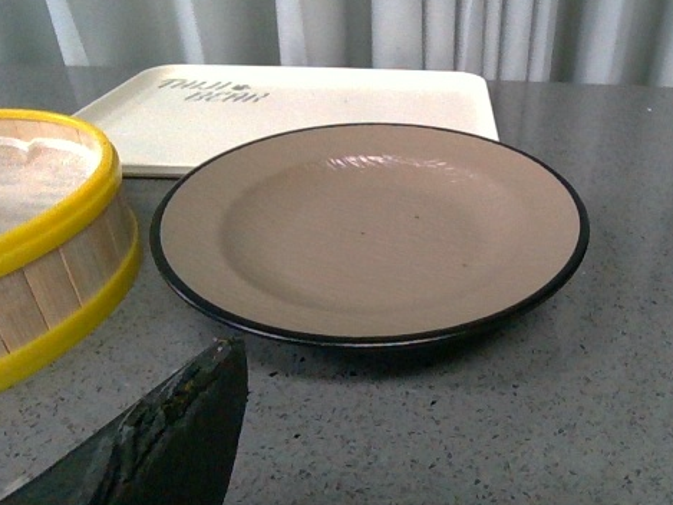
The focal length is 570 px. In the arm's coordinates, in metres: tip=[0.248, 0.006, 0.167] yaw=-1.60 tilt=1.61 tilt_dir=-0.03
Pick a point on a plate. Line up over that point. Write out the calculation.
Plate: at (369, 227)
Going straight down, the gripper lands: below the image
Offset right in the image ≈ -0.039 m
Offset up in the image ≈ 0.222 m
Image right, in the arm's axes = (cos(yaw), sin(yaw)) = (cos(-1.60), sin(-1.60)) = (-0.029, -1.000)
Image up, in the arm's axes = (-sin(yaw), cos(yaw)) = (1.000, -0.029)
Move = offset right × image right + offset up × image up = -0.039 × (-0.029, -1.000) + 0.222 × (1.000, -0.029) = (0.223, 0.033) m
Goal = tip + move = (0.248, 0.006) + (0.223, 0.033) = (0.471, 0.039) m
Length of the move = √(0.223² + 0.033²) = 0.225 m
Lined up before the move (within 0.02 m)? 0.225 ≥ 0.02, so no
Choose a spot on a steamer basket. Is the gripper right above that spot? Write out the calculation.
Steamer basket: at (25, 236)
Going straight down, the gripper lands: below the image
Offset right in the image ≈ -0.176 m
Offset up in the image ≈ 0.131 m
Image right, in the arm's axes = (cos(yaw), sin(yaw)) = (cos(-1.60), sin(-1.60)) = (-0.029, -1.000)
Image up, in the arm's axes = (-sin(yaw), cos(yaw)) = (1.000, -0.029)
Move = offset right × image right + offset up × image up = -0.176 × (-0.029, -1.000) + 0.131 × (1.000, -0.029) = (0.136, 0.172) m
Goal = tip + move = (0.248, 0.006) + (0.136, 0.172) = (0.384, 0.178) m
Length of the move = √(0.136² + 0.172²) = 0.219 m
Lined up (within 0.02 m)? 0.219 ≥ 0.02, so no
